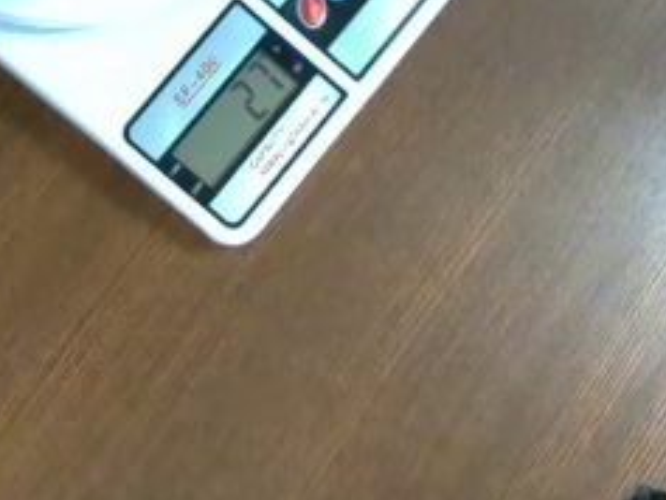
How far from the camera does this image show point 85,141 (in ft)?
1.12

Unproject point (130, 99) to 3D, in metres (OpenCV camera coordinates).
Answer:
(-0.074, -0.055, 0.324)

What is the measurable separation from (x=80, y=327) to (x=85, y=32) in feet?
0.36

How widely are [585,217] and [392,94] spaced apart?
0.296ft

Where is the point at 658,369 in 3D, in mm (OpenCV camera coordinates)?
(124, 46, 377)

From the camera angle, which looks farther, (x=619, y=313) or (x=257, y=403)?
(x=619, y=313)

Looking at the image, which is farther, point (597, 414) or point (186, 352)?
point (597, 414)

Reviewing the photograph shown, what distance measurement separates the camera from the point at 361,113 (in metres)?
0.36

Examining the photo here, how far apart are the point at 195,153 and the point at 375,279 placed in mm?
85

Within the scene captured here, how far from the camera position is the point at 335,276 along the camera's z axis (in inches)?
14.00

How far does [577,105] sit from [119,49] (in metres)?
0.18

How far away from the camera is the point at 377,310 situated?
358 millimetres

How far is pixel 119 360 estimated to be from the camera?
33.8 cm

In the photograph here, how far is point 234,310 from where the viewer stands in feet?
1.14

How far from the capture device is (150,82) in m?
0.33

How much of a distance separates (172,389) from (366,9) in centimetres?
16.1

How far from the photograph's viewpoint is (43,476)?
0.33 m

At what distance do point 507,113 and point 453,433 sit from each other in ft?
0.42

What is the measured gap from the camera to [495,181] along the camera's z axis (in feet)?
1.22

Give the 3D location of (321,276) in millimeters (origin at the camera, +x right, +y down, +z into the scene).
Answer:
(-6, 10, 355)

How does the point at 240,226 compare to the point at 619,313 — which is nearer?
the point at 240,226
